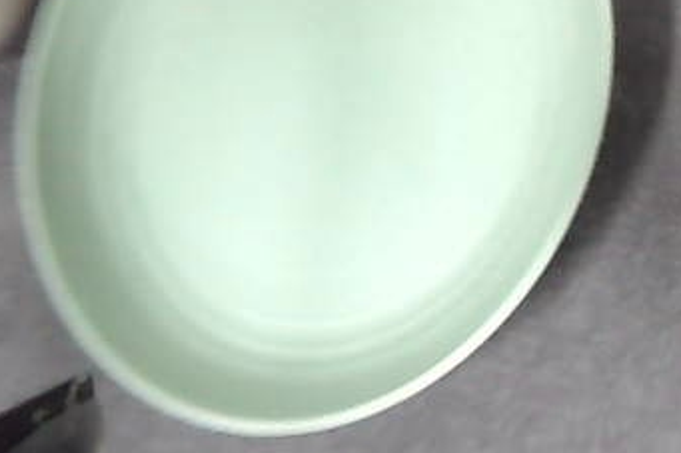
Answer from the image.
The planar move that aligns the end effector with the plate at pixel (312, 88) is 32 mm to the left and 14 mm up.
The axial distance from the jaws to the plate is 151 mm.
